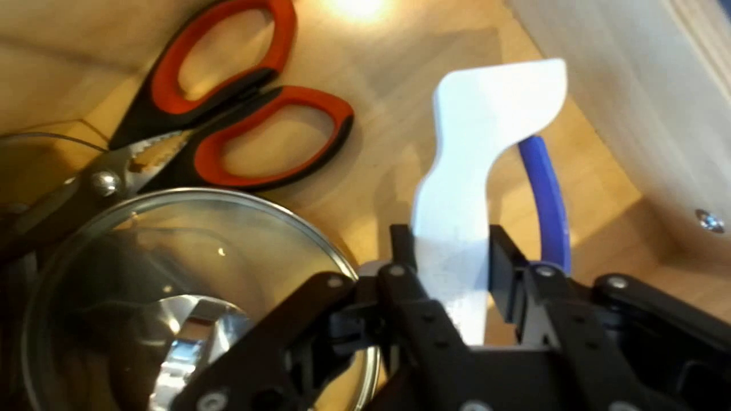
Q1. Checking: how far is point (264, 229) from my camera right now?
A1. 21.4 centimeters.

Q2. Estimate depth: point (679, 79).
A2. About 14.3 centimeters from the camera.

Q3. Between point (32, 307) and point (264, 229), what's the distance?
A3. Roughly 11.7 centimeters.

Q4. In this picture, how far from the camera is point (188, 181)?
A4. Maybe 21.4 centimeters.

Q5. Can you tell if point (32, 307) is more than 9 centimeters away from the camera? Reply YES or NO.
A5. YES.

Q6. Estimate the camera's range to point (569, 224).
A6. It's about 22.5 centimeters away.

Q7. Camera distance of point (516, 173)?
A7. Roughly 22.4 centimeters from the viewpoint.

